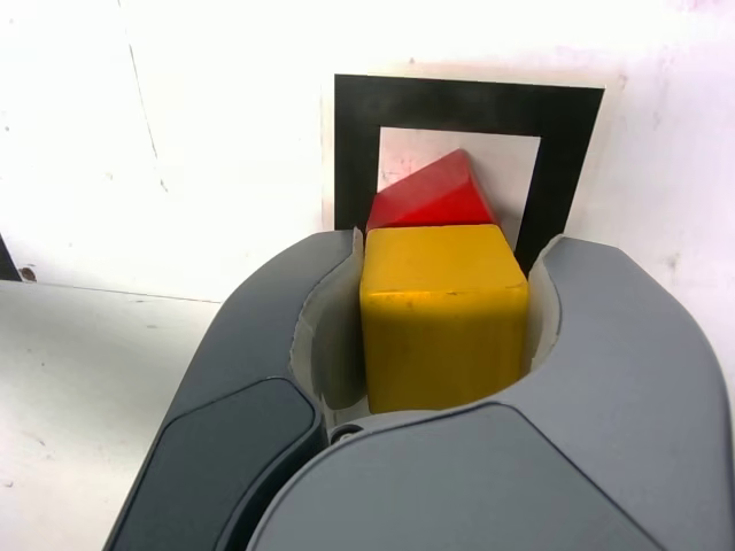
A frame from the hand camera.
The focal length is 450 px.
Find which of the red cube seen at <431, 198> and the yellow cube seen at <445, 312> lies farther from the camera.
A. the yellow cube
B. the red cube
B. the red cube
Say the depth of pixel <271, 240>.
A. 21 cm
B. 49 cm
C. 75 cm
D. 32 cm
A. 21 cm
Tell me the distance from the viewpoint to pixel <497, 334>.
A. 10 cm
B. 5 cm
A. 10 cm
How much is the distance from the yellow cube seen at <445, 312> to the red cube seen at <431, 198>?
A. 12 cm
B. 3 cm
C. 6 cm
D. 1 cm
C. 6 cm
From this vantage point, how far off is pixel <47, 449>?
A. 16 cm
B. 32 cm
B. 32 cm
